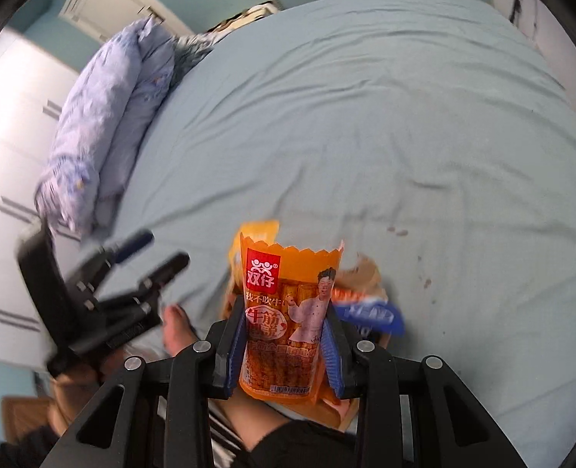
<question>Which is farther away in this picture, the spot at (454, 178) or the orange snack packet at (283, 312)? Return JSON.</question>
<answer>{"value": "spot at (454, 178)"}</answer>
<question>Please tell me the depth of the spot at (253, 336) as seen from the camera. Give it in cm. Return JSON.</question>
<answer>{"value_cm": 10.2}</answer>
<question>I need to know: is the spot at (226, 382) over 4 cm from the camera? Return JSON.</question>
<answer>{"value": true}</answer>
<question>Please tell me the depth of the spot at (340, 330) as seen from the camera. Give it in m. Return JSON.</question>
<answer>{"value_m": 0.090}</answer>
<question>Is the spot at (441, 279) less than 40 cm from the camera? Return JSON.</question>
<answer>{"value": true}</answer>
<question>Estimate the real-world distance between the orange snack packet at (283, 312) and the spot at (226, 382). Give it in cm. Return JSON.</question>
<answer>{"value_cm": 4.0}</answer>
